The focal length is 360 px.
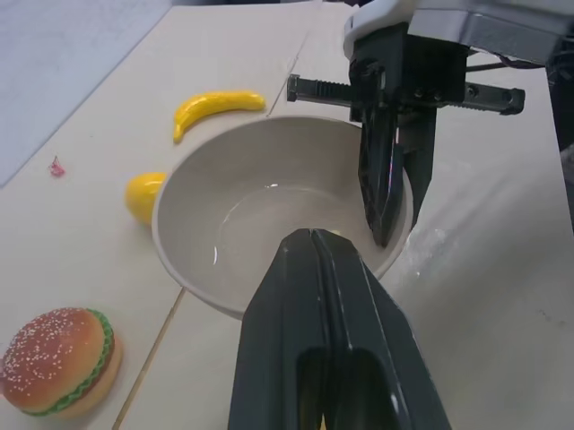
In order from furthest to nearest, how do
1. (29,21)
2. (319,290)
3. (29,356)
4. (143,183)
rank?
(29,21) → (143,183) → (29,356) → (319,290)

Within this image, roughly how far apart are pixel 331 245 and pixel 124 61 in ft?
2.745

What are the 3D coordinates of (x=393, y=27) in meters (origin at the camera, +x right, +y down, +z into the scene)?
(0.044, -0.078, 0.145)

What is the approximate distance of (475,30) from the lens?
0.112m

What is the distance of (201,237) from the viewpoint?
18.9 centimetres

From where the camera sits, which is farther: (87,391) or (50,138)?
(50,138)

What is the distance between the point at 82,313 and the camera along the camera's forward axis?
1.049 feet

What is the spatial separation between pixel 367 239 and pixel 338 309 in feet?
0.391

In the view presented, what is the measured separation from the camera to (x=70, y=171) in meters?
0.551

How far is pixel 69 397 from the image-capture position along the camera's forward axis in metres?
0.285

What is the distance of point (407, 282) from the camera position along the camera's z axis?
1.163ft

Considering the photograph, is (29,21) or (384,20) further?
(29,21)

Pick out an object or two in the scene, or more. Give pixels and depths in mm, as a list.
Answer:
- burger (59, 359): 288 mm
- small yellow pear (143, 193): 378 mm

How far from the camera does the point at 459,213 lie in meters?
0.392

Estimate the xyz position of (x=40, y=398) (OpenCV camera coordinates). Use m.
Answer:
(-0.194, 0.144, 0.277)

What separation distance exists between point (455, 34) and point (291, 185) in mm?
125

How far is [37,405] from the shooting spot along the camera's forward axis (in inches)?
10.87

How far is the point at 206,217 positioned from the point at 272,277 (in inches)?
5.33
